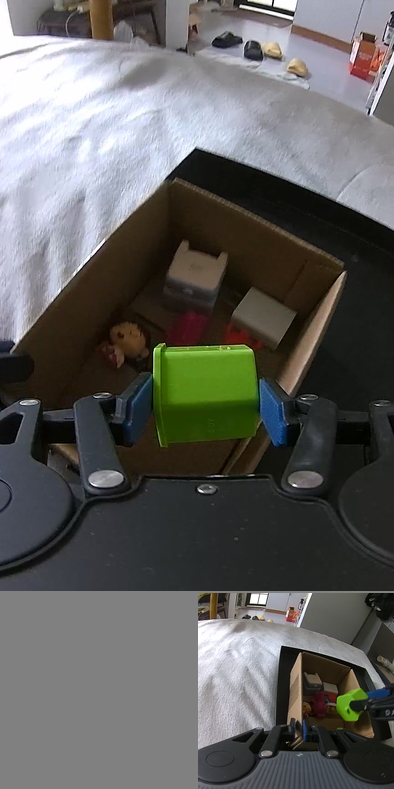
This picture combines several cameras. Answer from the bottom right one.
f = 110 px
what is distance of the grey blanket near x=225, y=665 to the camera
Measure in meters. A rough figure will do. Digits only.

0.31

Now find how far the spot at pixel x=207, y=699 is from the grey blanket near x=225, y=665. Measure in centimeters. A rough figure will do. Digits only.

13

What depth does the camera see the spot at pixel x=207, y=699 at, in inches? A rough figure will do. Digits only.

9

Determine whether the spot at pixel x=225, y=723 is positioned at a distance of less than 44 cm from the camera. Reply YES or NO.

YES

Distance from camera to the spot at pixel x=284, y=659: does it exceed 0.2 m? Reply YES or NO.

YES

